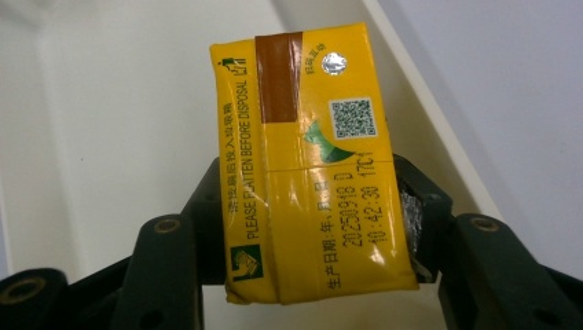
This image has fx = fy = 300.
(1) distance from camera to the yellow carton?
Solution: Relative to the camera, the yellow carton sits at a depth of 7 centimetres.
(2) What's the end-to-end length of the yellow carton?
Solution: A ruler laid along the yellow carton would read about 7 centimetres.
(3) What width must the gripper clear to close on the yellow carton?
Solution: The width across the yellow carton works out to 4 centimetres.
